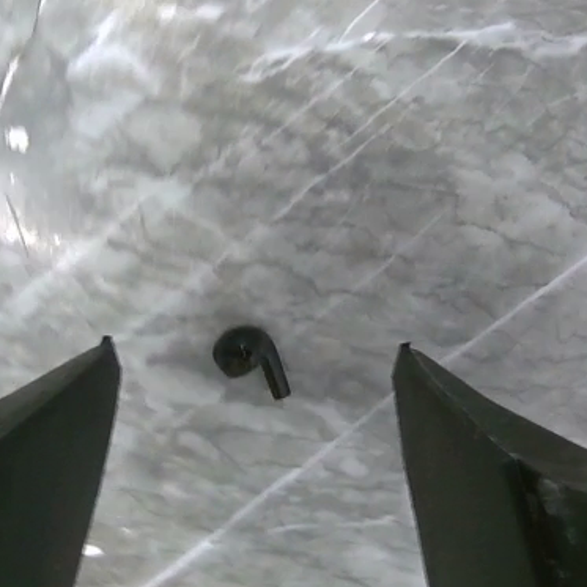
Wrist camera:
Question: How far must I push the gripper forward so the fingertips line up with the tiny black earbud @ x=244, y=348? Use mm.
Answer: 31mm

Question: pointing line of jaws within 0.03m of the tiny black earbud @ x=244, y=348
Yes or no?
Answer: No

